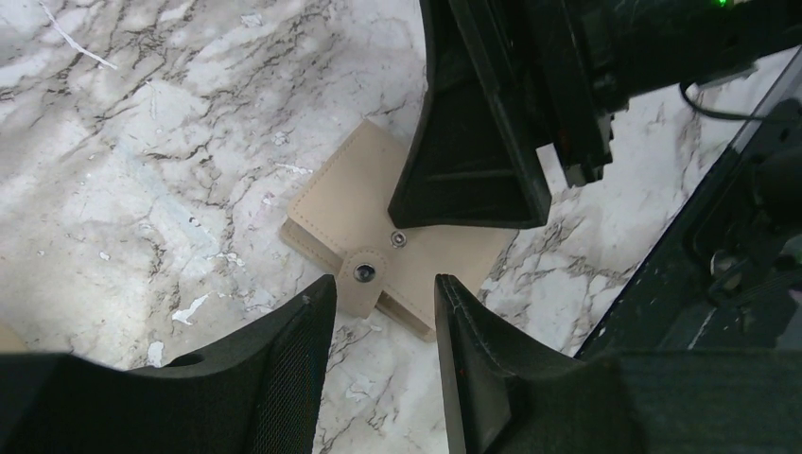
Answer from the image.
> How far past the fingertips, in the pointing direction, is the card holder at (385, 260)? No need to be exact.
0.04 m or so.
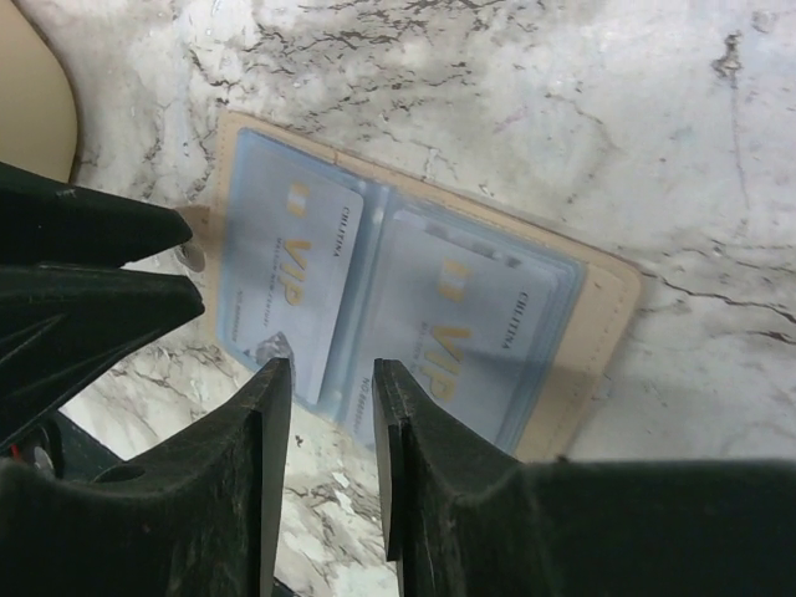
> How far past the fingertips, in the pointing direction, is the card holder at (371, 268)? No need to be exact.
0.04 m or so.
